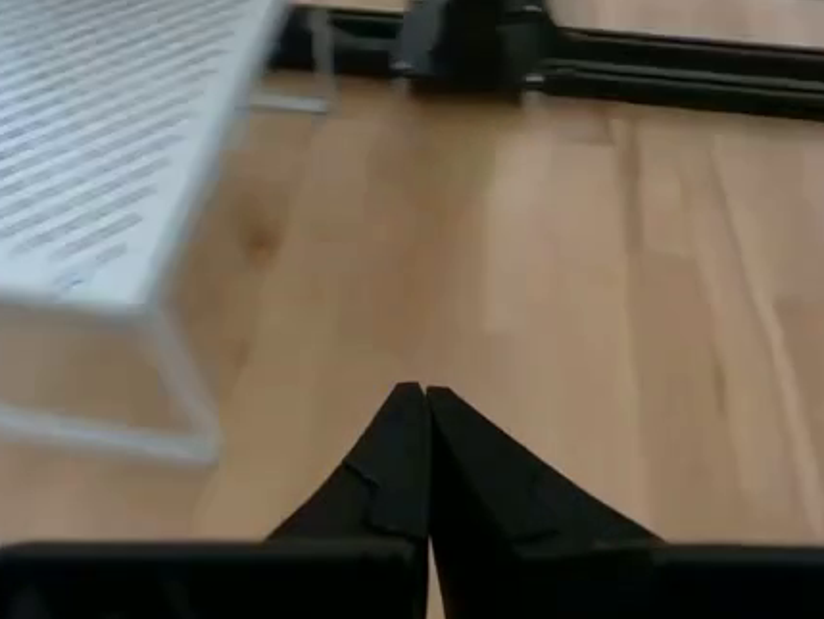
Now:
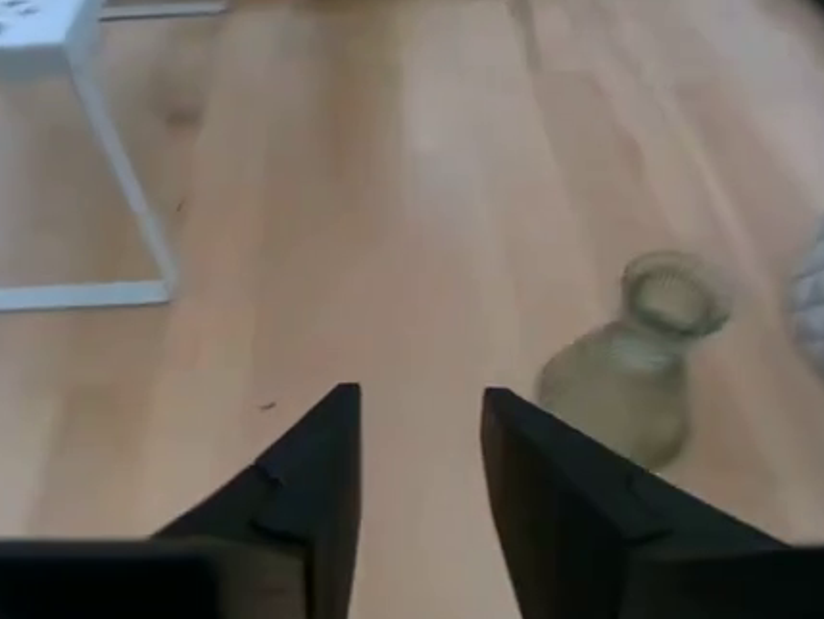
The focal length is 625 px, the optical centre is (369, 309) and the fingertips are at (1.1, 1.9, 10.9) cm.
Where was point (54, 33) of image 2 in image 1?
[127, 294]
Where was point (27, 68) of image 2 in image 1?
[95, 324]
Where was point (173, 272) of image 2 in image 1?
[219, 436]
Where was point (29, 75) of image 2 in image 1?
[96, 328]
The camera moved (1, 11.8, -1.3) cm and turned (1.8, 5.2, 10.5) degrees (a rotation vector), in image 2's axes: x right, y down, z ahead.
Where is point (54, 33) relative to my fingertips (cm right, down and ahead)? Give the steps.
Match in image 1: (127, 294)
Lens distortion: small
Without the rotation = (127, 294) rotated by (-1.8, -5.2, -10.5) degrees = (62, 365)
Shift in y = 365 - 33 = 332 px
Pixels from centre = 365 - 309 = 56 px
Depth = (focal length * move down - pixels from centre * move ahead) / shift = (625 * 11.8 - 56 * (-1.3)) / 332 = (7375 - (-72.8)) / 332 = 7447.8 / 332 = 22.4 cm
Right of the camera ~ -11.4 cm
Down from the camera ~ -10.0 cm
Offset = (right, down, depth) - fingertips = (-11.4, -10.0, 22.4) - (1.1, 1.9, 10.9) = (-12.5, -11.9, 11.5) cm
Between the fingers? no
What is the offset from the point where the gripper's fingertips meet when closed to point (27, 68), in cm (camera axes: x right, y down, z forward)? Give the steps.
Match in image 1: (95, 324)
Lens distortion: small
Without the rotation = (95, 324) rotated by (-1.8, -5.2, -10.5) degrees = (34, 402)
Shift in y = 402 - 68 = 334 px
Pixels from centre = 402 - 309 = 93 px
Depth = (focal length * move down - pixels from centre * move ahead) / shift = (625 * 11.8 - 93 * (-1.3)) / 334 = (7375 - (-120.9)) / 334 = 7495.9 / 334 = 22.4 cm
Right of the camera ~ -12.3 cm
Down from the camera ~ -8.8 cm
Offset = (right, down, depth) - fingertips = (-12.3, -8.8, 22.4) - (1.1, 1.9, 10.9) = (-13.4, -10.7, 11.5) cm
Between the fingers? no
